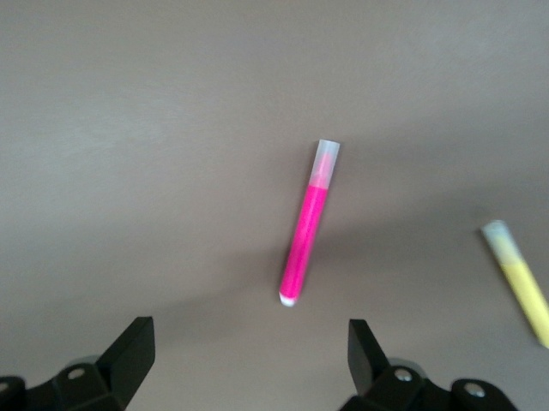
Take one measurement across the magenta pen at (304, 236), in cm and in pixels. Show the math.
True size ≈ 13.6 cm
Edges: (286, 305), (330, 141)
Size in the image = √((330 − 286)² + (305 − 141)²) = 170 px
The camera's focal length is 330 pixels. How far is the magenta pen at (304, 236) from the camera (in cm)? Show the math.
Depth = focal length × true size / size in the image = 330 × 13.6 / 170 = 26.4 cm
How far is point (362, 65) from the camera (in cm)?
24.7
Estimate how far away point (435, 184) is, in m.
0.265
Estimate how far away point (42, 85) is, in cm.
24.5
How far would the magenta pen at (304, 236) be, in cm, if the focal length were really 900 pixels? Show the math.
Depth = focal length × true size / size in the image = 900 × 13.6 / 170 = 72.0 cm
